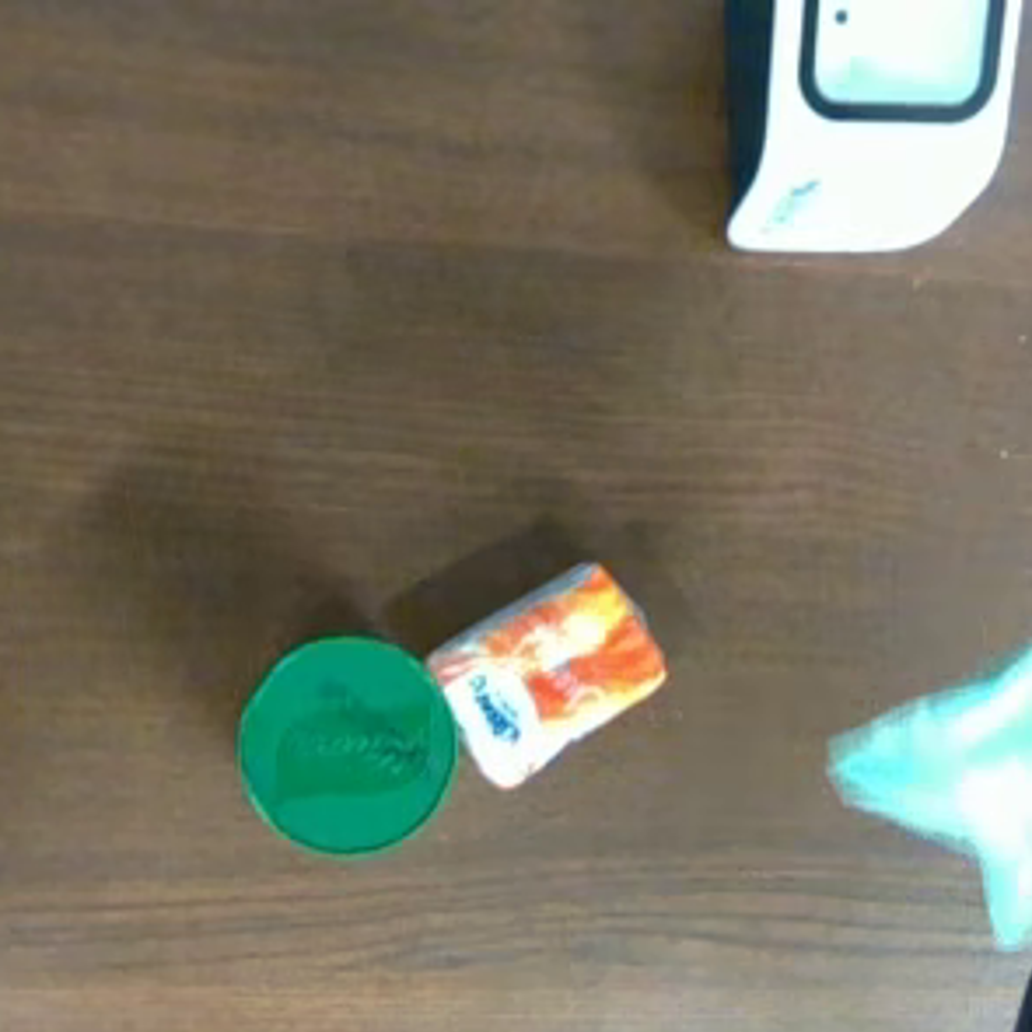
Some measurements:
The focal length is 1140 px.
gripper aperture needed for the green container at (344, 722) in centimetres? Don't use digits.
six centimetres
